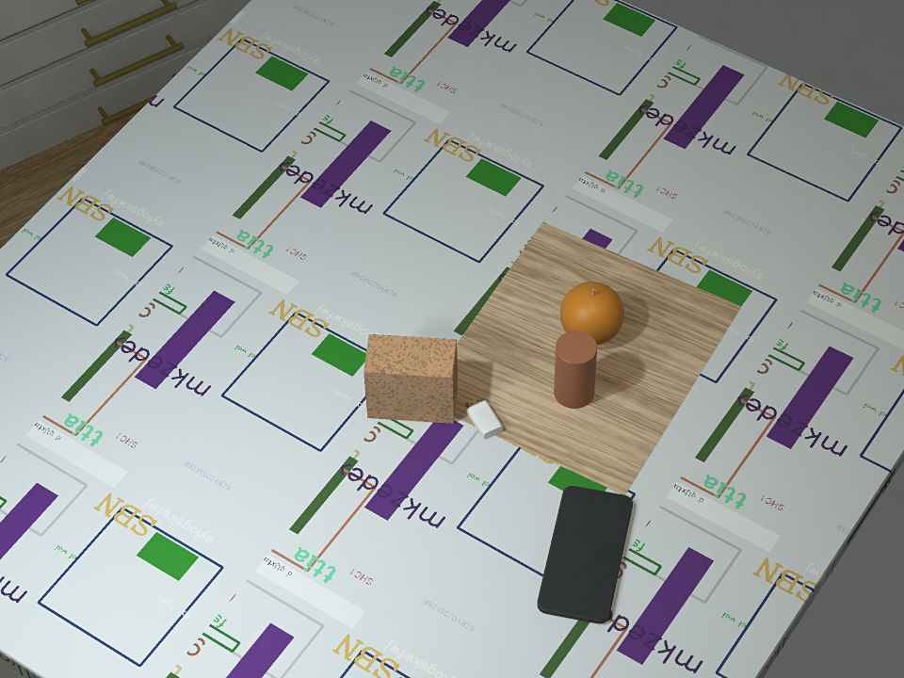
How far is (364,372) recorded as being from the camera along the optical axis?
2324 mm

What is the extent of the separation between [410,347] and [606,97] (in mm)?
508

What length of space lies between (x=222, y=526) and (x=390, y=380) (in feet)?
0.773

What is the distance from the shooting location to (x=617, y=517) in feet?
7.553

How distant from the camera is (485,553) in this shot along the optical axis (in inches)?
90.09

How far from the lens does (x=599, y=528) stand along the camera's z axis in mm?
2294

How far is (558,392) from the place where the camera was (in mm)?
2386

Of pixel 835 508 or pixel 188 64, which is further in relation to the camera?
pixel 188 64

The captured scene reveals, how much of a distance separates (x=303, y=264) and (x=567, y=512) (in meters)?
0.455

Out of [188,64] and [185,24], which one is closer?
[188,64]

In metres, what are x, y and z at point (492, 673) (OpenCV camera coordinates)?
(0.040, 0.338, 2.203)

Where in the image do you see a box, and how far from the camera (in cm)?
(411, 379), 232.6 cm

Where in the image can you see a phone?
(585, 555)

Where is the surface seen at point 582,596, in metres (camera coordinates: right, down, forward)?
(0.134, 0.265, 2.246)

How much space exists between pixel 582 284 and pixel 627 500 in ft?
0.850

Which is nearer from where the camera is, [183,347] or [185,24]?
[183,347]

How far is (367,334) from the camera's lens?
2.462m

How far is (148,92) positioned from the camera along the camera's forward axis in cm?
357.4

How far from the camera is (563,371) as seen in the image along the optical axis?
7.704 feet
